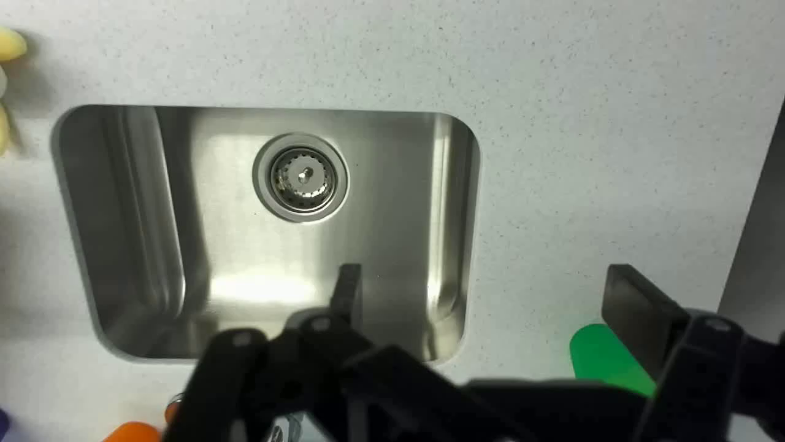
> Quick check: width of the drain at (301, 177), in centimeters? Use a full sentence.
A gripper closing on the drain at (301, 177) needs an opening of about 11.9 cm.
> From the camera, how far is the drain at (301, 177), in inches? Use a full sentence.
From the lens, the drain at (301, 177) is about 22.9 in away.
